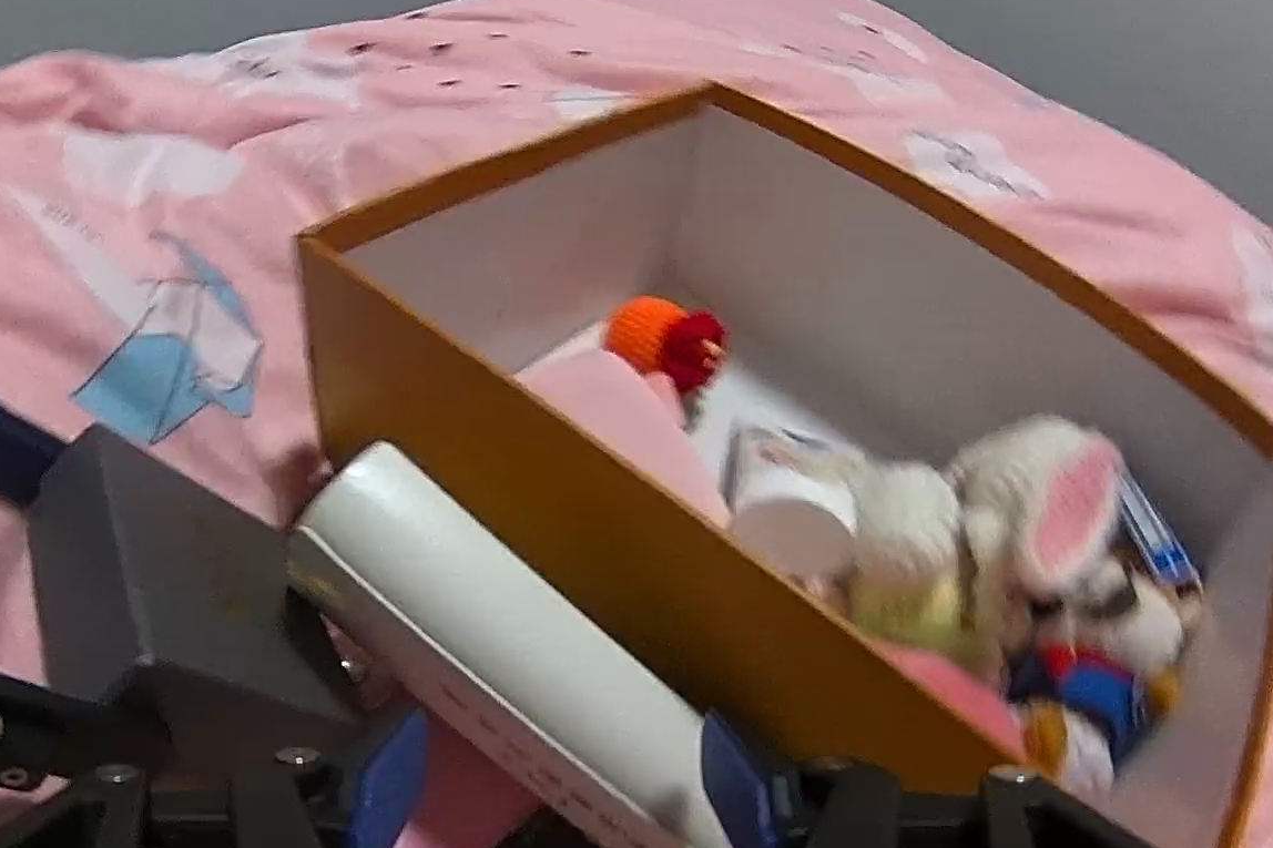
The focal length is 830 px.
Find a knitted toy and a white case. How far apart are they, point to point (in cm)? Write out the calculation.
Knitted toy: pixel (651, 331), depth ≈ 33.4 cm
White case: pixel (387, 552), depth ≈ 17.2 cm
Offset across the image ≈ 11.1 cm
Depth offset = 33.4 − 17.2 = 16.2 cm
Total distance = √(offset across the image² + depth offset²) = √(11.1² + 16.2²) = 19.6 cm
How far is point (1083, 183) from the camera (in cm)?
54.2
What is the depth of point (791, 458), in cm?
28.7
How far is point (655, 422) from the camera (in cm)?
29.0
